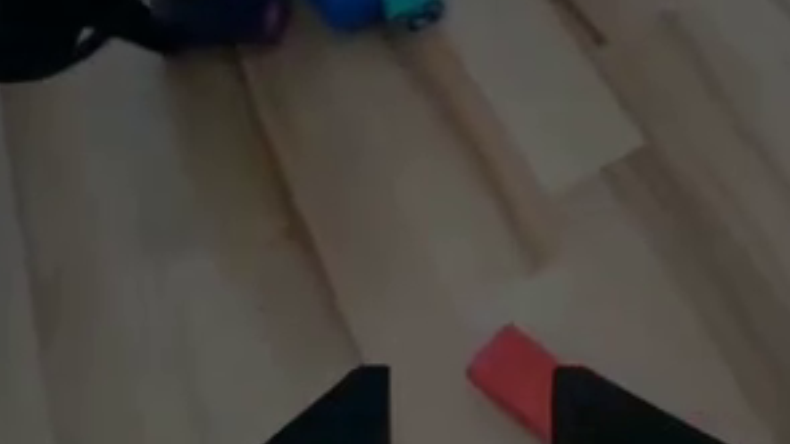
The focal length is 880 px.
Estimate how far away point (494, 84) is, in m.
0.37
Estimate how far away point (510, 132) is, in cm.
35.7
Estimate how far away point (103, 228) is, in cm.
41.9
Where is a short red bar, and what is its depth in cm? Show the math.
Pixel: (512, 378)
Edge pixels: (502, 411), (548, 355)
Apparent span = sqrt((548 - 502)^2 + (411 - 355)^2) = 72 px
Physical span: about 2.4 cm
Depth = focal length * physical span / apparent span = 880 * 2.4 / 72 = 29.3 cm
